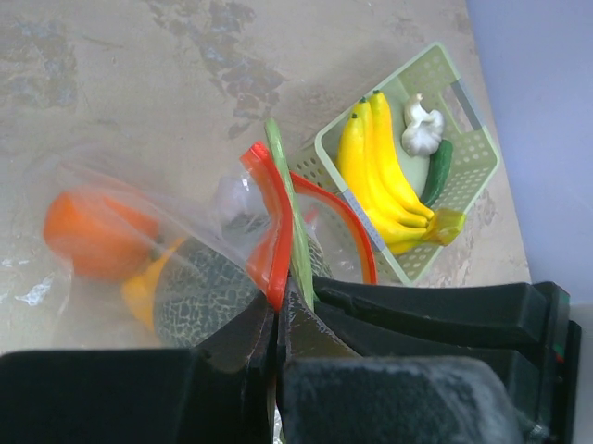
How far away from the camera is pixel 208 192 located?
1.257 feet

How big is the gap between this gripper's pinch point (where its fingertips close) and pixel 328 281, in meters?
0.04

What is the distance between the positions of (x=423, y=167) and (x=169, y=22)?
41.0 cm

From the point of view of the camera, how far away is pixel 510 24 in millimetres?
695

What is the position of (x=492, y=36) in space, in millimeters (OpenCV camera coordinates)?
(390, -385, 725)

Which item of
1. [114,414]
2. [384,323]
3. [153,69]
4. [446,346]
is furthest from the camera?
[153,69]

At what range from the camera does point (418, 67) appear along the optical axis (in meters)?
0.54

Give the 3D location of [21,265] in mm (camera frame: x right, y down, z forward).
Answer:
(-229, 33, 291)

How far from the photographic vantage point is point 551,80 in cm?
66.0

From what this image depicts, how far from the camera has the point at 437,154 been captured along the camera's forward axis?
56.9 centimetres

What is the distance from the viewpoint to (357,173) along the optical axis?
1.247 ft

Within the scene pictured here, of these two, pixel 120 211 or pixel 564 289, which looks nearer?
pixel 120 211

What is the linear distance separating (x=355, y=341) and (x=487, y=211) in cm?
61.8

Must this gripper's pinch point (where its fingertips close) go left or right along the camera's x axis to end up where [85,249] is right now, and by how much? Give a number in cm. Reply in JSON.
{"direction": "left", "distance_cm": 17.9}

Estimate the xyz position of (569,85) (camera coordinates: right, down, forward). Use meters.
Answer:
(0.483, -0.252, 0.641)

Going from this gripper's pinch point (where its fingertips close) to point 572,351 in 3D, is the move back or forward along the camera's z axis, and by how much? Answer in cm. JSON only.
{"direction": "back", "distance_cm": 2.4}

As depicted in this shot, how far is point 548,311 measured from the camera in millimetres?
128

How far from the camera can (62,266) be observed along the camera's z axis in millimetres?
307

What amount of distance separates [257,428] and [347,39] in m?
0.56

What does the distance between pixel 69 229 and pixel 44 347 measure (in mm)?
98

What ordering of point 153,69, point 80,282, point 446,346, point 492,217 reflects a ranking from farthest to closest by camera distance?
point 492,217, point 153,69, point 80,282, point 446,346

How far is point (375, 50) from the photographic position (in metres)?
0.55

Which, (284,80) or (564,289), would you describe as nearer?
(284,80)

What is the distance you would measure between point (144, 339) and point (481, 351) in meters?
0.29

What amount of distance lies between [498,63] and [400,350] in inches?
31.08

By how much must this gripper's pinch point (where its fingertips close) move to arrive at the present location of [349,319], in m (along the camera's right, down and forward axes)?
(0.030, 0.018, 0.013)
